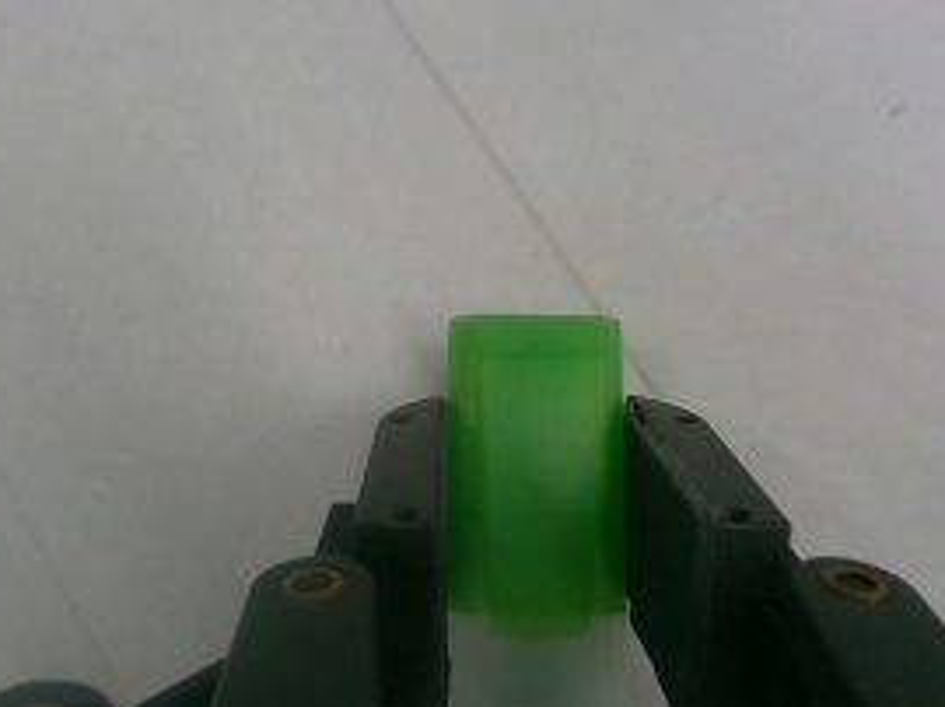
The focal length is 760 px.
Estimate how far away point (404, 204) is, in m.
0.122
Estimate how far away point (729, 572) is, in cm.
7.0
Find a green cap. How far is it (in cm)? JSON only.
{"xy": [533, 362], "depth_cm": 8.6}
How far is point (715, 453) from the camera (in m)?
0.082
